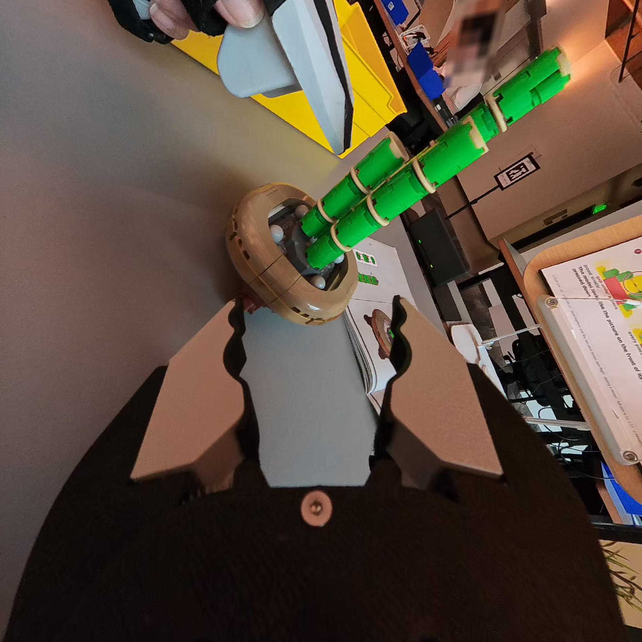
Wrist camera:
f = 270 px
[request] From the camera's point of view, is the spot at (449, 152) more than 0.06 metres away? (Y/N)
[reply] Y
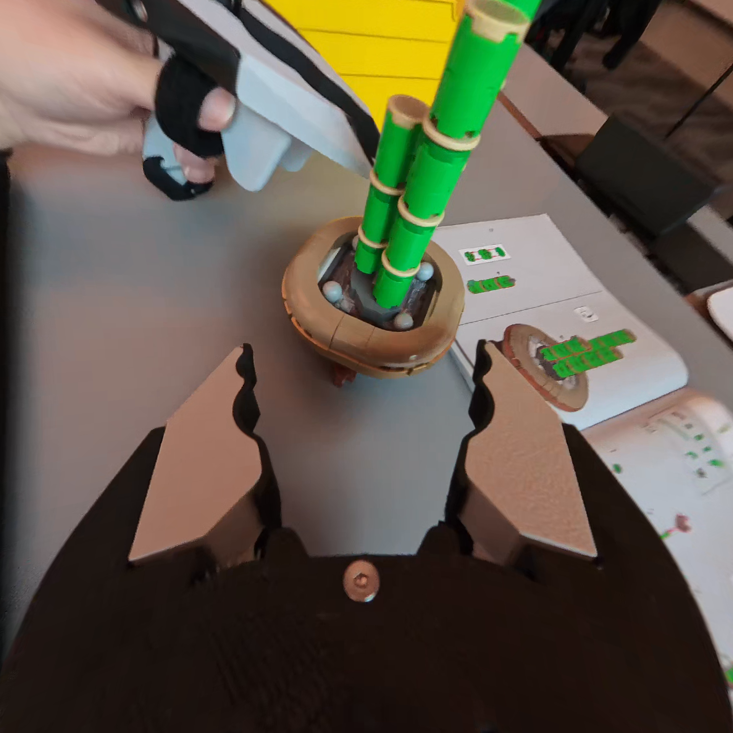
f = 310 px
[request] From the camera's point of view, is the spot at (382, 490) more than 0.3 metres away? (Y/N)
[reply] N
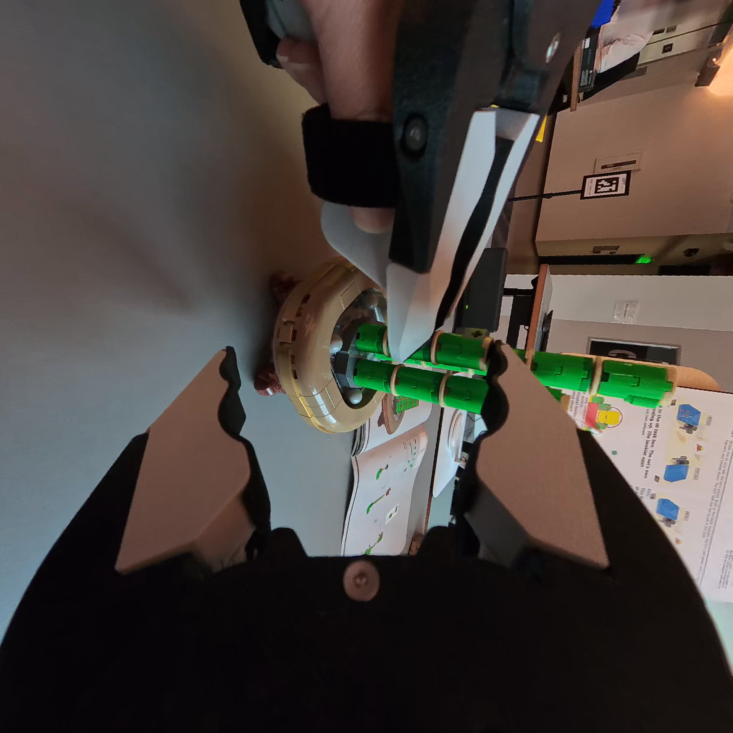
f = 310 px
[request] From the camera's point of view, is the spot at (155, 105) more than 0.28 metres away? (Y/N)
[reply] N
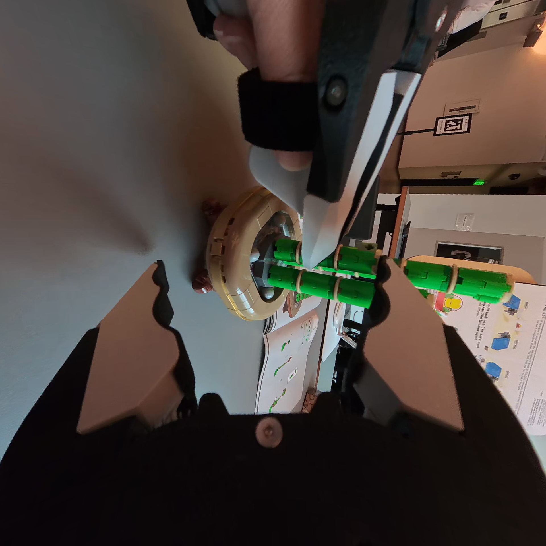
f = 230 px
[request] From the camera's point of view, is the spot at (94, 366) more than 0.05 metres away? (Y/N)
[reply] Y
